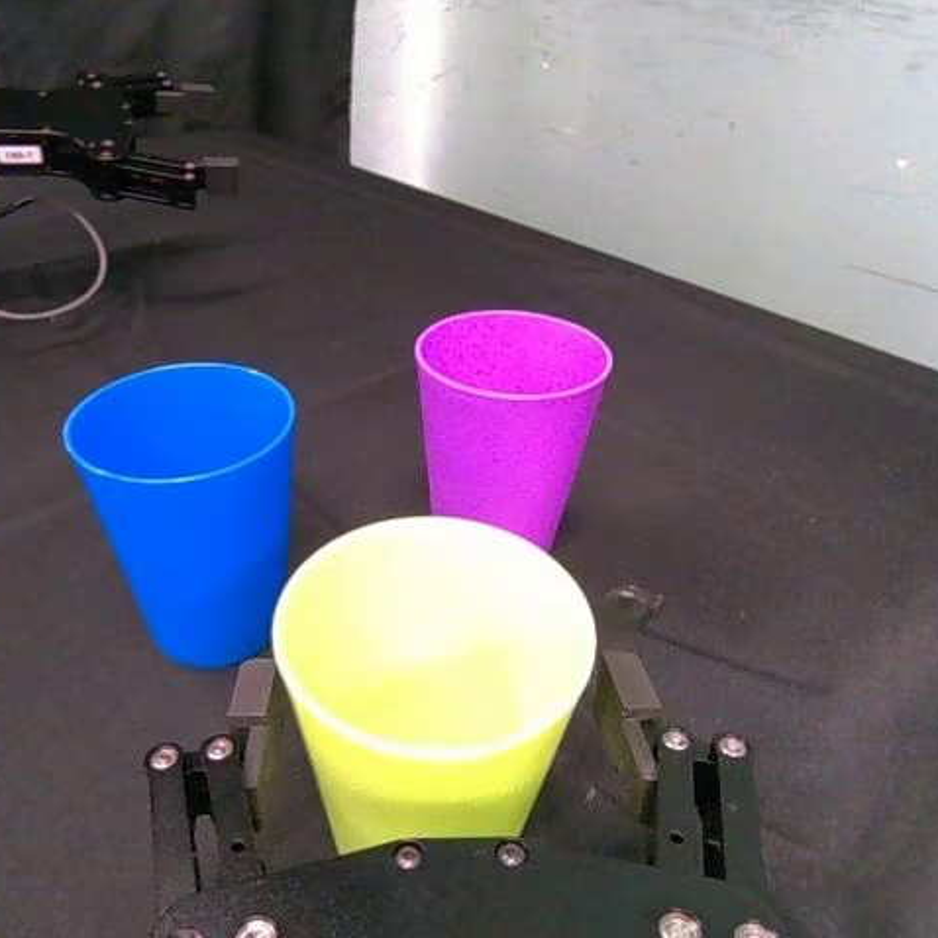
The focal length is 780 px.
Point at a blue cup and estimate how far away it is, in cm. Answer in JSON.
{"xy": [189, 507], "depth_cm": 19.7}
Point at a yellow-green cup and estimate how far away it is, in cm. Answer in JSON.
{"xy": [432, 683], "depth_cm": 19.4}
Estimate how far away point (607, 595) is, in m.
0.276
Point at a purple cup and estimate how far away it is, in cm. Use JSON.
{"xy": [511, 430], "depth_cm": 23.3}
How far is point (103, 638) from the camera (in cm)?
25.8
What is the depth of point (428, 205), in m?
0.655
